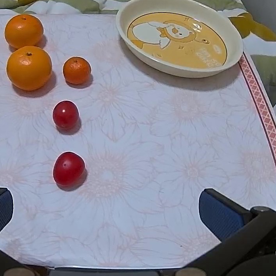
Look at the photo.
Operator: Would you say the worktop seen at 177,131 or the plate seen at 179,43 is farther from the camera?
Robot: plate
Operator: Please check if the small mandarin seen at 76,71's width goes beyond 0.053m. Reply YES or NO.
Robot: NO
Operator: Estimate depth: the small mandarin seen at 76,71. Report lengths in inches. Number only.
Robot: 14.3
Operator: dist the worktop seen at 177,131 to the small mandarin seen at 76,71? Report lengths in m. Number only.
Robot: 0.146
